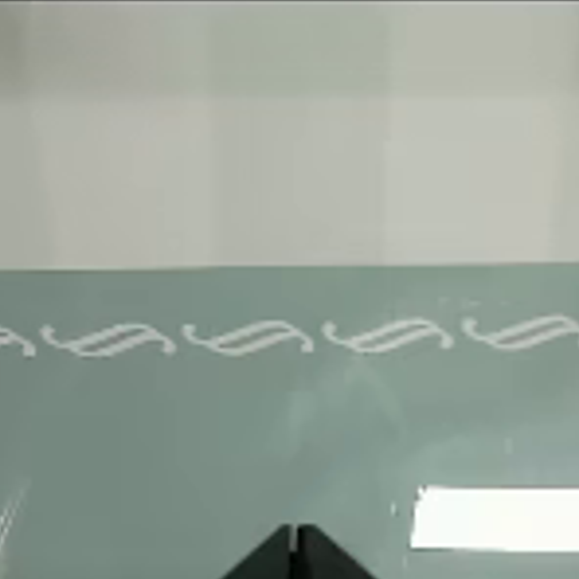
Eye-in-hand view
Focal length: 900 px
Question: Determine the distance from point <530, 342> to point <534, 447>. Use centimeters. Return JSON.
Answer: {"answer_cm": 3.5}

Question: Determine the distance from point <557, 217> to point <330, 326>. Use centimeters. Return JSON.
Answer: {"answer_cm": 6.4}

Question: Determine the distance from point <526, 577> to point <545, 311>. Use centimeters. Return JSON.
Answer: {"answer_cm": 9.1}

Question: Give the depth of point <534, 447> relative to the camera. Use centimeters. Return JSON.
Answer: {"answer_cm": 25.6}

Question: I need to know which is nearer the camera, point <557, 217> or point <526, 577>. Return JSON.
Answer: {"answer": "point <557, 217>"}

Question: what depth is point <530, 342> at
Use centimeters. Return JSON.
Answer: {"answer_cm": 24.3}

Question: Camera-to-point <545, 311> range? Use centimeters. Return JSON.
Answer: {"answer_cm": 23.9}

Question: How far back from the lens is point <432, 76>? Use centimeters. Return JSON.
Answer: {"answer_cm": 21.6}

